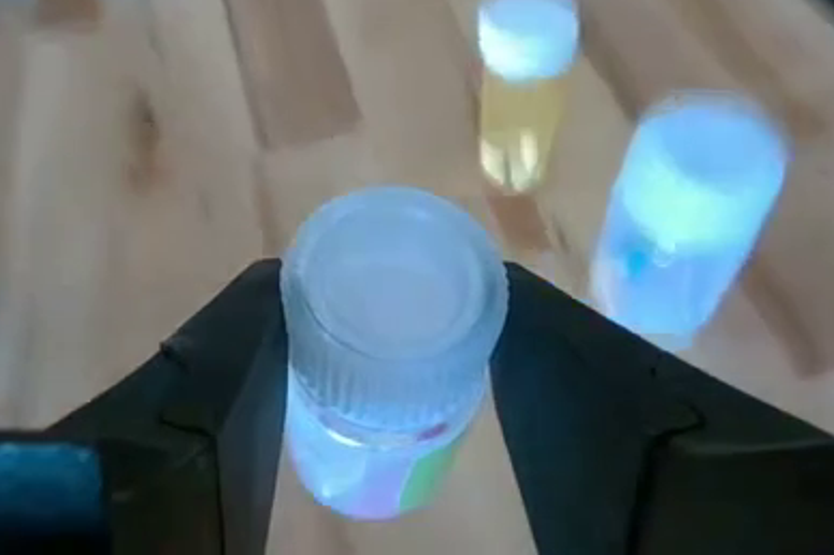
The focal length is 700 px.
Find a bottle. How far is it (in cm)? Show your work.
Location: (529, 20)
Opposite edges: (482, 84), (564, 84)
Size in the image = 564 - 482 = 82 px
Physical size ≈ 2.2 cm
Distance from the camera = focal length · physical size / size in the image = 700 · 2.2 / 82 = 18.8 cm
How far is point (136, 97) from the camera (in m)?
0.279
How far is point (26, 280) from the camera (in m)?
0.227
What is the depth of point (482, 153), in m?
0.232
